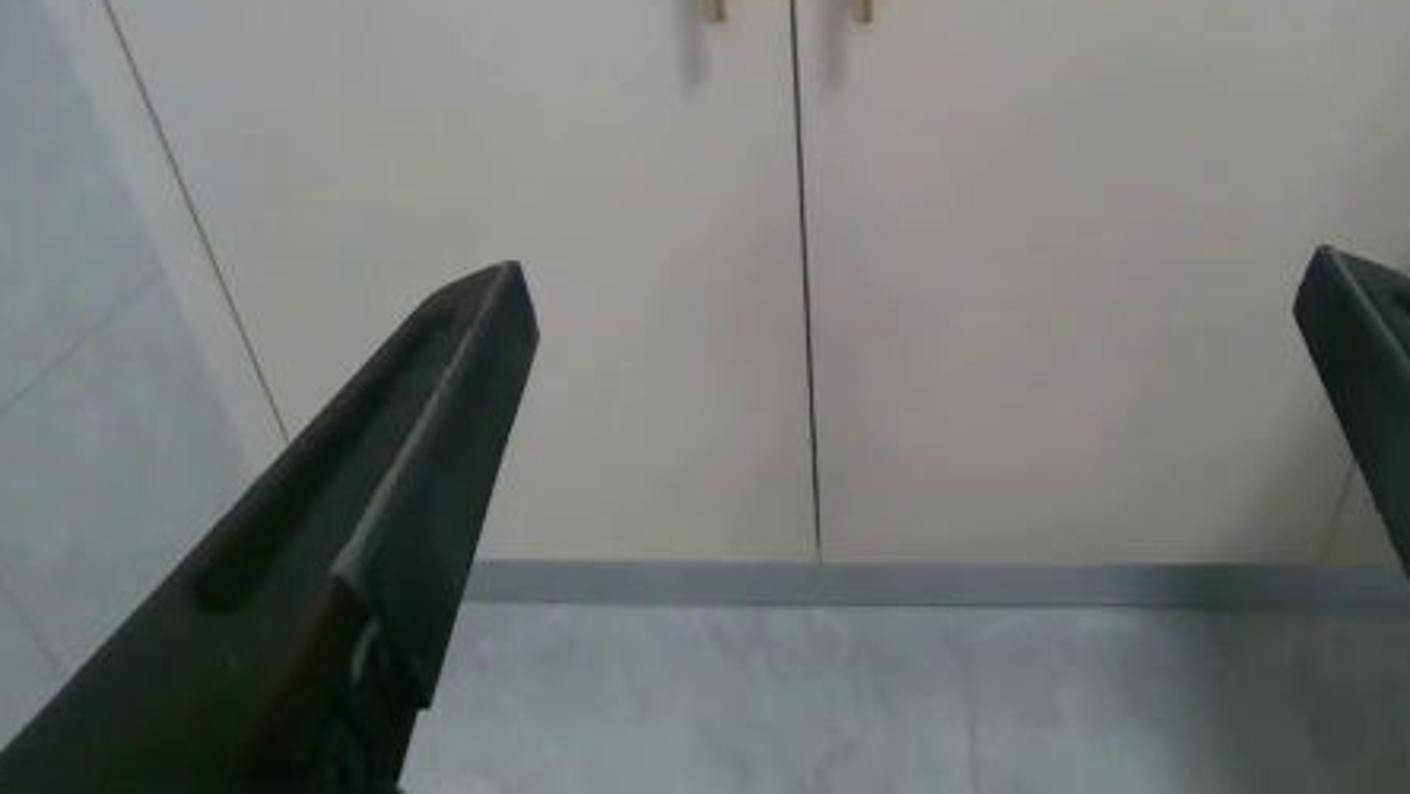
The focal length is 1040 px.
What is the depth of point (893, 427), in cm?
78.5
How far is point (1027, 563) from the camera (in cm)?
87.5
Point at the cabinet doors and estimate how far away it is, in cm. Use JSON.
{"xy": [773, 68], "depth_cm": 61.7}
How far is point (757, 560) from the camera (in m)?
0.874
